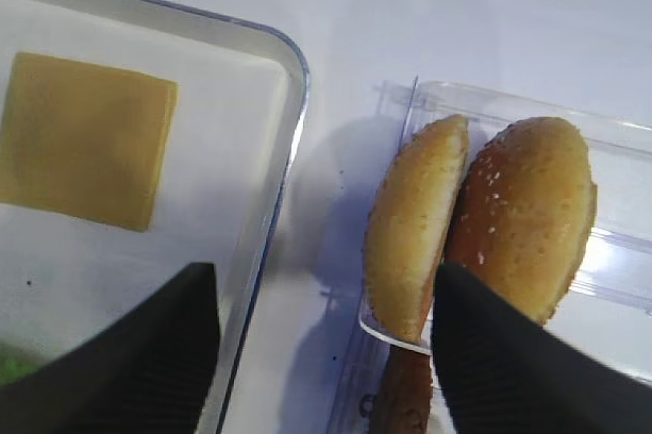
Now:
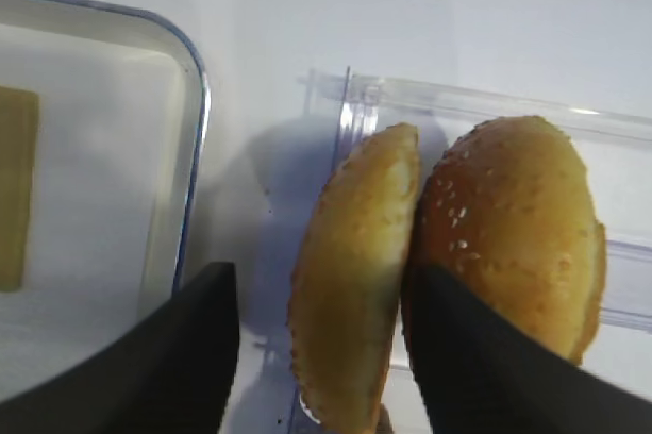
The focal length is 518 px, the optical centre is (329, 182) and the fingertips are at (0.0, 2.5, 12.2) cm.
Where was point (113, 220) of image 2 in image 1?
[223, 185]
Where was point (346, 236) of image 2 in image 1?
[415, 177]
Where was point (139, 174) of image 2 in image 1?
[247, 151]
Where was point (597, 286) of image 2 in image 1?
[587, 224]
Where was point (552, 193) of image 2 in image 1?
[560, 160]
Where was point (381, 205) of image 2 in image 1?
[440, 160]
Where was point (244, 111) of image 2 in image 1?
[329, 109]
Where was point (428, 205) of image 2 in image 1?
[471, 177]
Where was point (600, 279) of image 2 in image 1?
[590, 220]
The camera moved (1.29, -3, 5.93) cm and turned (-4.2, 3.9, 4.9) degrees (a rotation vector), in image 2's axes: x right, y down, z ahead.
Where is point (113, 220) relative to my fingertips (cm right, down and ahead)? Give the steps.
Same point in image 1: (223, 185)
Lens distortion: small
Corrected for the turn = (223, 185) rotated by (4.2, -3.9, -4.9) degrees = (185, 157)
Parallax in x = 185 − 113 = 72 px
Pixels from centre = 185 − 329 = -144 px
Depth = (focal length × move right − pixels from centre × move ahead) / parallax = (518 × 1.29 − (-144) × 5.93) / 72 = (668.22 − (-853.92)) / 72 = 1522.14 / 72 = 21.1 cm
Right of the camera = (x − centre x) × depth / focal length = (113 − 329) × 21.1 / 518 = -8.8 cm
Down from the camera = (y − centre y) × depth / focal length = (220 − 182) × 21.1 / 518 = 1.5 cm
From the fingertips = (right, down, depth) − fingertips = (-8.8, 1.5, 21.1) − (0.0, 2.5, 12.2) = (-8.8, -1.0, 8.9) cm
Is that point where the fingertips would close? no
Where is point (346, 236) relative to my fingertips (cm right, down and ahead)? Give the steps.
Same point in image 1: (415, 177)
Lens distortion: small
Corrected for the turn = (415, 177) rotated by (4.2, -3.9, -4.9) degrees = (377, 133)
Parallax in y = 133 − 236 = -103 px
Pixels from centre = 133 − 182 = -49 px
Depth = (focal length × move down − pixels from centre × move ahead) / parallax = (518 × (-3) − (-49) × 5.93) / (-103) = (-1554 − (-290.57)) / (-103) = -1263.43 / (-103) = 12.3 cm
Right of the camera = (x − centre x) × depth / focal length = (346 − 329) × 12.3 / 518 = 0.4 cm
Down from the camera = (y − centre y) × depth / focal length = (236 − 182) × 12.3 / 518 = 1.3 cm
From the fingertips = (right, down, depth) − fingertips = (0.4, 1.3, 12.3) − (0.0, 2.5, 12.2) = (0.4, -1.2, 0.1) cm
Is that point where the fingertips would close? maybe
